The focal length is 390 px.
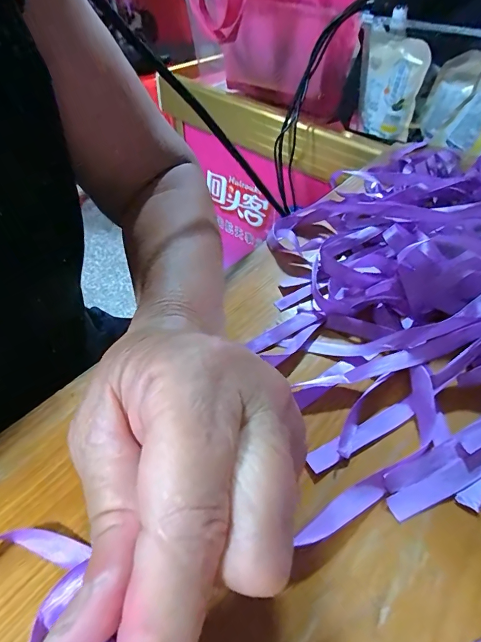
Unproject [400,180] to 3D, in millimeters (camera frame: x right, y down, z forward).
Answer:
(143, -126, 346)

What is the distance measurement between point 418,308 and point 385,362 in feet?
0.17

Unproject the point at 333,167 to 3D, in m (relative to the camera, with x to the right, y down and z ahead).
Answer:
(0.132, -0.217, 0.549)

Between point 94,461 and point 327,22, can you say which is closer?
point 94,461

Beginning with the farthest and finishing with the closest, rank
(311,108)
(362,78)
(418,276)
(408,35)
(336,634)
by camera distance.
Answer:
(311,108) > (362,78) > (408,35) > (418,276) > (336,634)

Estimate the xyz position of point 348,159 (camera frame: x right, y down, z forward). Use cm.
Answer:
(14.7, -22.0, 52.6)

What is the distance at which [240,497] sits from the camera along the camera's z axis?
3.60 inches

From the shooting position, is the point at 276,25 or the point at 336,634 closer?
the point at 336,634

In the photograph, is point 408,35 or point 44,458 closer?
point 44,458

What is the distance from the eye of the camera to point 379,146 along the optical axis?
49.7cm

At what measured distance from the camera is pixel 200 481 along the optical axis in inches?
3.41

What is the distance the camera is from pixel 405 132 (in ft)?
1.68

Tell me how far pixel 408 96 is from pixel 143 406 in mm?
542

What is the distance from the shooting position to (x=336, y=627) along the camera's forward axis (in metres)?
0.14

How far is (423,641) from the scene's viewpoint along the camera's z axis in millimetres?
139

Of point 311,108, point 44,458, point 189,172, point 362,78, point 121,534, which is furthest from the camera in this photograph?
point 311,108

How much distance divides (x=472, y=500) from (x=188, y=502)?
0.15 metres

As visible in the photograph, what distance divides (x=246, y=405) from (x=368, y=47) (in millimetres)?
553

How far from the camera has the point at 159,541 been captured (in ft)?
0.26

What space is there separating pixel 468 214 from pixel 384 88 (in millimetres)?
314

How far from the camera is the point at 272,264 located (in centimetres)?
30.0

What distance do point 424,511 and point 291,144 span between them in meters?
0.53

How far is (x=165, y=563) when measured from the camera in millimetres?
79
